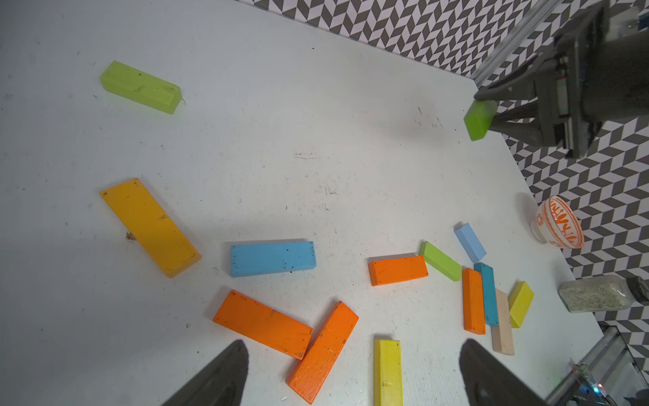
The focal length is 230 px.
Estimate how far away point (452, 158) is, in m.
0.494
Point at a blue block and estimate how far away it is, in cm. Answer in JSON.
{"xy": [273, 257], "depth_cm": 24.4}
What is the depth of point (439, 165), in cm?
46.3
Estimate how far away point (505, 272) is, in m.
0.425
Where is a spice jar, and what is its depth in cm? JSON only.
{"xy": [597, 293], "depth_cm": 41.8}
